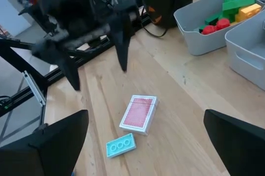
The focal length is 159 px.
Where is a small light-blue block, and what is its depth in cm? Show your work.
Pixel: (120, 144)
Edge pixels: (106, 151), (134, 139)
Span in the image = sqrt((134 - 106)^2 + (151 - 139)^2) = 30 px
Physical span ≈ 6.7 cm
Distance = focal length * physical span / span in the image = 159 * 6.7 / 30 = 35.5 cm
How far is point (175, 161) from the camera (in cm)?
28.2
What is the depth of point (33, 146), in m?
0.06
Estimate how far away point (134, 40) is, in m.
0.61
